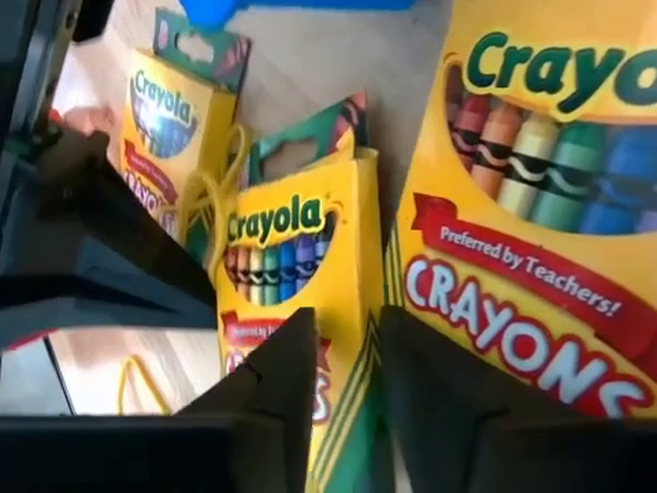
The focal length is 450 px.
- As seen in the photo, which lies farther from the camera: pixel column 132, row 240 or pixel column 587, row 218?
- Pixel column 132, row 240.
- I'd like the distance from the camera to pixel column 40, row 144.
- 12.1 centimetres.
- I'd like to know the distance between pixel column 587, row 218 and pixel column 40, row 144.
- 13.4 centimetres.
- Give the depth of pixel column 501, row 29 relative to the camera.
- 7.7 centimetres.
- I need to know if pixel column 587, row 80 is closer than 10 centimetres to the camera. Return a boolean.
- True
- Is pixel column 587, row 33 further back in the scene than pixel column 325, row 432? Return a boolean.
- False
